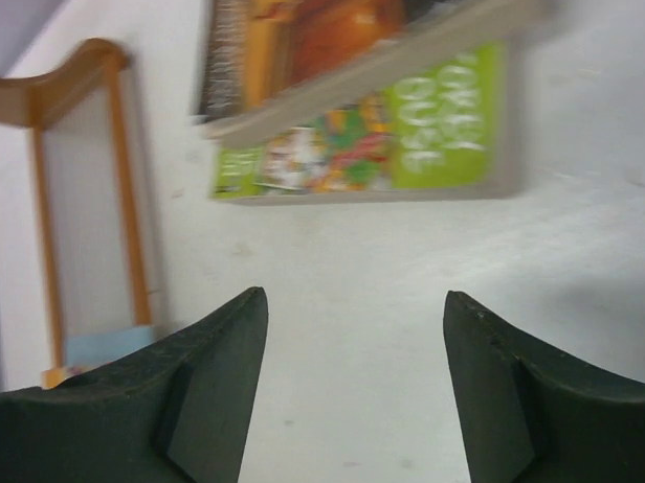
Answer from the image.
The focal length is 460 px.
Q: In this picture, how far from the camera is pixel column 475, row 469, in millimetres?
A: Somewhere near 106 mm.
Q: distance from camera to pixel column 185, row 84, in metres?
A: I'd estimate 0.413 m.
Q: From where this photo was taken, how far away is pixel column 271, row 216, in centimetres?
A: I'd estimate 33.9 cm.
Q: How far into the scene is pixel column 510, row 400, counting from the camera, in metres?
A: Close to 0.081 m.
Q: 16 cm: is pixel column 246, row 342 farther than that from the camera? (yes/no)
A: no
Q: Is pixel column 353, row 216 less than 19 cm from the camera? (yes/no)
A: no
